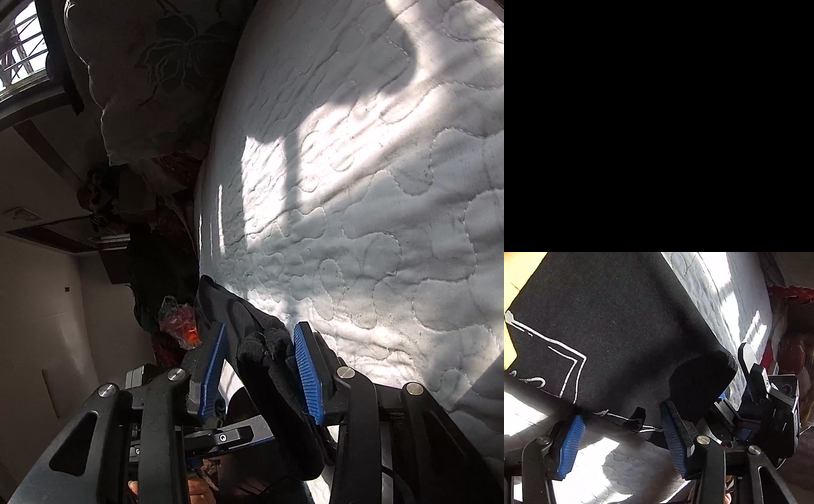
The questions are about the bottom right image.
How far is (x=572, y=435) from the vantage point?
8.3 cm

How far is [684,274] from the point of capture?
0.14 m

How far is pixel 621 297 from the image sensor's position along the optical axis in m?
0.09

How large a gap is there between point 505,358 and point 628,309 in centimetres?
7.2

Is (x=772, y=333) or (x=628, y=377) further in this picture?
(x=772, y=333)

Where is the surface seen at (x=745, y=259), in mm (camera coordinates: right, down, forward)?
(158, -186, 229)

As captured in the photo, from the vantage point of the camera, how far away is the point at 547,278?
0.06 meters

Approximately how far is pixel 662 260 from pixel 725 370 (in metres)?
0.09

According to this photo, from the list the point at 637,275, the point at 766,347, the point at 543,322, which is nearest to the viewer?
the point at 543,322

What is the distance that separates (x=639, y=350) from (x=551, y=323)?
0.06 metres

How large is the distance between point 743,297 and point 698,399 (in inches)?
7.61

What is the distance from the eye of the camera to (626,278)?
0.298ft

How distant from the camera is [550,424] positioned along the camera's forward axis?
98mm

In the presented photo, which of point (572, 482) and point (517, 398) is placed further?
point (572, 482)

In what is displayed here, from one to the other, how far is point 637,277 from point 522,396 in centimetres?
9.9

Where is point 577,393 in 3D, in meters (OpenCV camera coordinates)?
(-0.042, 0.009, 0.087)

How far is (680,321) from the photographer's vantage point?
132 mm

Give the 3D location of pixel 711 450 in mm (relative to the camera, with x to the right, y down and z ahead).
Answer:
(25, 34, 77)

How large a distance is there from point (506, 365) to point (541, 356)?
18 mm

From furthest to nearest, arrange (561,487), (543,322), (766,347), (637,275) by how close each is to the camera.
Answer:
(766,347) > (561,487) > (637,275) > (543,322)

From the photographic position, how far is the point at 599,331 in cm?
9.0

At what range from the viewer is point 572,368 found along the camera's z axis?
0.08 m

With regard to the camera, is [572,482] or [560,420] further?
[572,482]
